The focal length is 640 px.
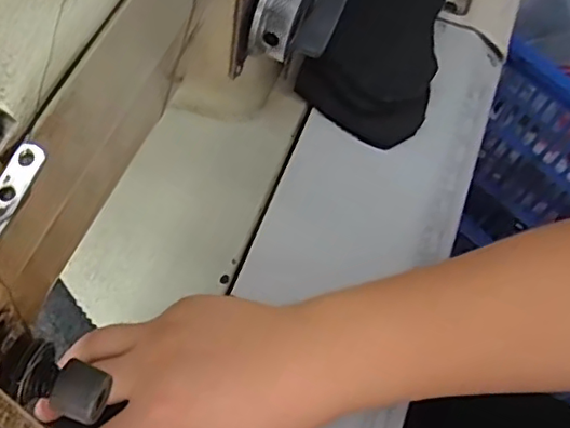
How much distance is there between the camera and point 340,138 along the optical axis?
44.7 centimetres

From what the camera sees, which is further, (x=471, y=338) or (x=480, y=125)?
(x=480, y=125)

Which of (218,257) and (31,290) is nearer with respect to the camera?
(31,290)

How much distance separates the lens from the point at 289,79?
0.466 meters

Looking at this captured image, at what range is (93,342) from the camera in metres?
0.308

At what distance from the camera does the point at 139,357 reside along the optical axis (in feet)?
0.949

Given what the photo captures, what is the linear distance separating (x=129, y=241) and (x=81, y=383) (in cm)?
17.2

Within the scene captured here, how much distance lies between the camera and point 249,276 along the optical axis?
0.407m

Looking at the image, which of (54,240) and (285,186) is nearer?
(54,240)

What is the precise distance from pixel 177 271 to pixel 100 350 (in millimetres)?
86

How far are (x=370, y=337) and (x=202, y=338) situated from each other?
2.94 inches

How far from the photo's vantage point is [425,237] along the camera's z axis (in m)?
0.432

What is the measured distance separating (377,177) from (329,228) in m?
0.051

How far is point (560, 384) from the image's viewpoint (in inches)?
12.38

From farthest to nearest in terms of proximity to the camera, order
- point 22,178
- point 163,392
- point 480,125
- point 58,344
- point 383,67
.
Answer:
point 480,125 > point 383,67 > point 58,344 > point 163,392 > point 22,178

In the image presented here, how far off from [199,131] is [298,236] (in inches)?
3.85

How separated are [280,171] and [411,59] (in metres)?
0.117

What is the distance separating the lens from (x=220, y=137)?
43.3 cm

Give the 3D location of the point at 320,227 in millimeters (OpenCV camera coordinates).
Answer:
(21, 9, 418)

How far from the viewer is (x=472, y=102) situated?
1.614 ft

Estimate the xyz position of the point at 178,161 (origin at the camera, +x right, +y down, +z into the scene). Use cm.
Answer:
(-7.1, -3.4, 41.8)

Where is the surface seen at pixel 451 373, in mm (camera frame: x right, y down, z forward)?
(75, 73, 301)

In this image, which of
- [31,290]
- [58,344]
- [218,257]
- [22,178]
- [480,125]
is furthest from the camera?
[480,125]
